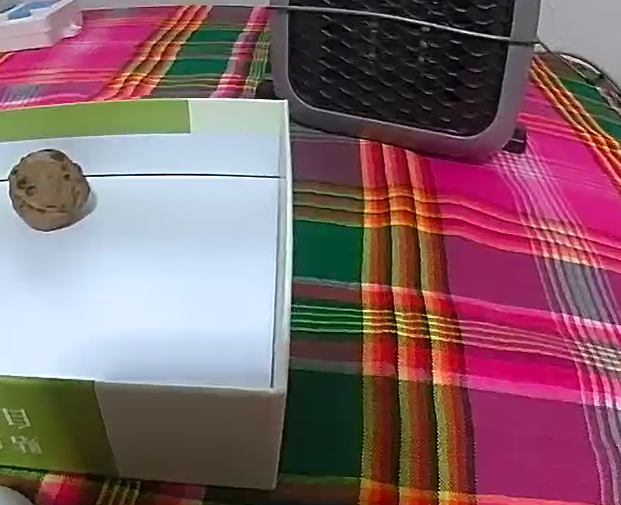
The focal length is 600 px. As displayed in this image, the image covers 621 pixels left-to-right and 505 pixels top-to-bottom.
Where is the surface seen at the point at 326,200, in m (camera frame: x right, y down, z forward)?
(0.007, -0.021, 0.238)

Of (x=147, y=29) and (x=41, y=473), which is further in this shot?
(x=147, y=29)

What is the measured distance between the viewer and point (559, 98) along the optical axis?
399 mm

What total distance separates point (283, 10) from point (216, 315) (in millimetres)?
150

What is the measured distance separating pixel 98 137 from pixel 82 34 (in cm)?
26.5

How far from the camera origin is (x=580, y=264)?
22.6 centimetres

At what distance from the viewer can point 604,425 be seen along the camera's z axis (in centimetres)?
16.0

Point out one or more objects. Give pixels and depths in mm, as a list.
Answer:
- grey mini fan heater (402,16): 240 mm

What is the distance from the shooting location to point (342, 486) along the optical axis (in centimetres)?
13.5

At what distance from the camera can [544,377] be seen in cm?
17.3

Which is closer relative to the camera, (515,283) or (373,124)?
(515,283)

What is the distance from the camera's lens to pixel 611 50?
1.844 ft

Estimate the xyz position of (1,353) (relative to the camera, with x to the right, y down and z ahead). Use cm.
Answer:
(-9.1, 2.7, 15.8)

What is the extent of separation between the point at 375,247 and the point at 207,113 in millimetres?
82

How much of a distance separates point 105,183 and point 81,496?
0.145m

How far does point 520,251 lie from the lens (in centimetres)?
22.7

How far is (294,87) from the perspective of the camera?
270mm

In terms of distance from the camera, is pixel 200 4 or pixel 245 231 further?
pixel 200 4
